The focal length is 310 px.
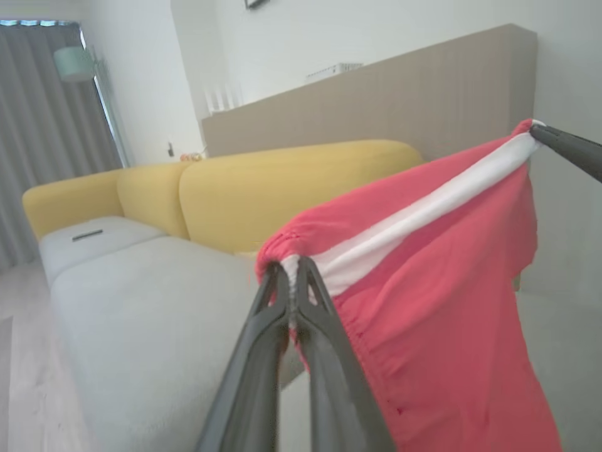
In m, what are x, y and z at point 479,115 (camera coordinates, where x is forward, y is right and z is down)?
(0.770, 0.439, -0.273)

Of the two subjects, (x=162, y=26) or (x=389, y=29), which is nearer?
(x=389, y=29)

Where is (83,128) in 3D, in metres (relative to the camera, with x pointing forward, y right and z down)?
(3.058, -2.235, -1.008)

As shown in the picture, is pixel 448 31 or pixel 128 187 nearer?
pixel 448 31

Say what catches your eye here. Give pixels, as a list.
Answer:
- white waistband [422,214]

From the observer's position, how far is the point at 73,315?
854 mm

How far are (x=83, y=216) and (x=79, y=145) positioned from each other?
1177mm

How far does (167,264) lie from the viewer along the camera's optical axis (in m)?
1.053

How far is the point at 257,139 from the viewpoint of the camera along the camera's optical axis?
1447 millimetres

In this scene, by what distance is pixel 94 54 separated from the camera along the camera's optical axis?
289.0cm

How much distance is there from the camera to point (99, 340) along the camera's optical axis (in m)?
0.687

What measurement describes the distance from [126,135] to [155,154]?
0.694 metres

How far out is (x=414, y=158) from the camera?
0.800 metres

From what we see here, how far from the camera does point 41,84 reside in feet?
9.149

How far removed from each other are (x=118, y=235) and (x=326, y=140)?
4.003 ft

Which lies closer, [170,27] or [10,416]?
[10,416]

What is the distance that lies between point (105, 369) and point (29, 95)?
11.141ft

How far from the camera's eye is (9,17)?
8.434 feet
